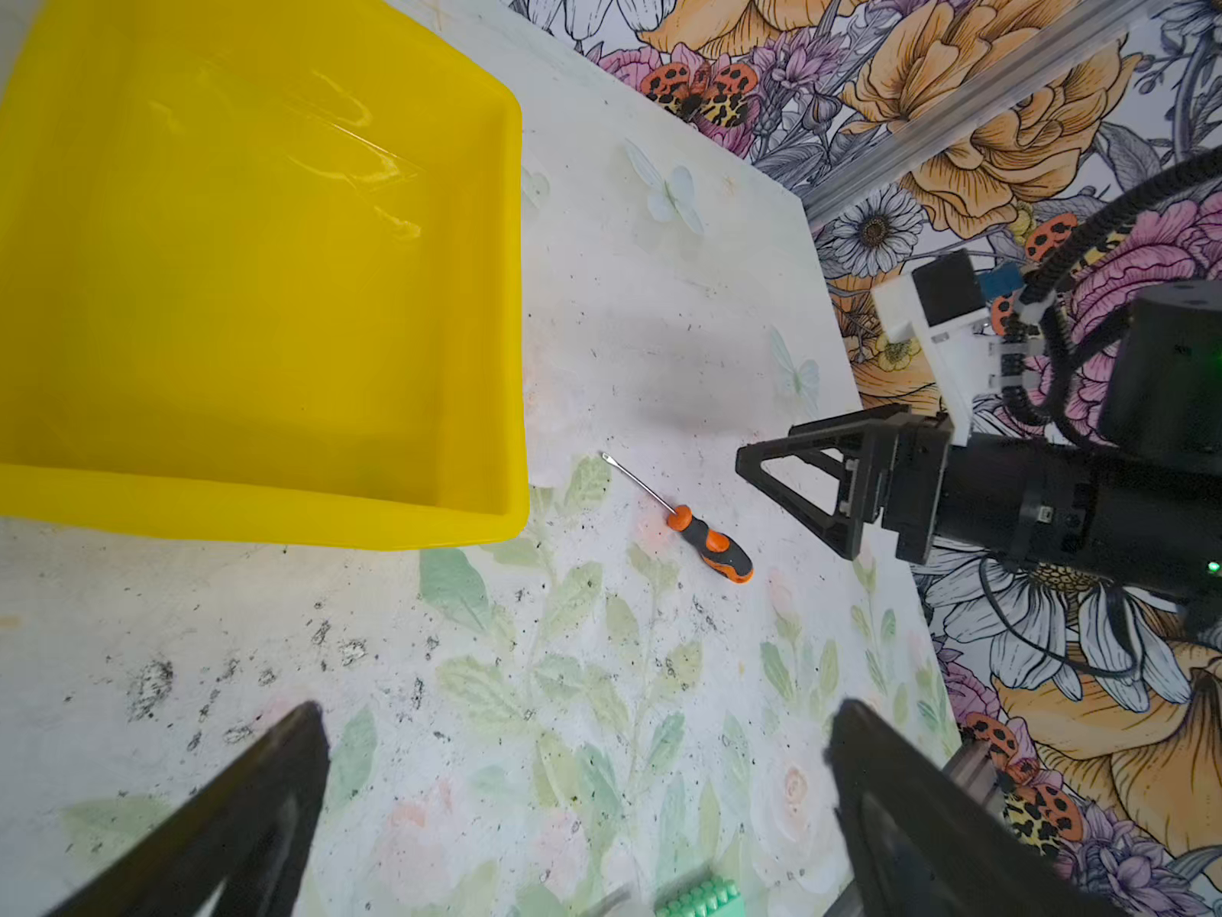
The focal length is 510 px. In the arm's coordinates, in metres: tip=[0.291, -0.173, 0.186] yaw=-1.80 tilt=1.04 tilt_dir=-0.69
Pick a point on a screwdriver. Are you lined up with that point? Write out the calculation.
Screwdriver: at (719, 552)
Spot straight below the gripper: (329, 710)
Gap right in the image ≈ 0.252 m
Gap up in the image ≈ 0.094 m
Image right, in the arm's axes = (cos(yaw), sin(yaw)) = (cos(-1.80), sin(-1.80)) = (-0.227, -0.974)
Image up, in the arm's axes = (-sin(yaw), cos(yaw)) = (0.974, -0.227)
Move = gap right × image right + gap up × image up = 0.252 × (-0.227, -0.974) + 0.094 × (0.974, -0.227) = (0.034, -0.267) m
Goal = tip + move = (0.291, -0.173) + (0.034, -0.267) = (0.325, -0.440) m
Length of the move = √(0.034² + (-0.267)²) = 0.269 m
Lined up (within 0.02 m)? 0.269 ≥ 0.02, so no
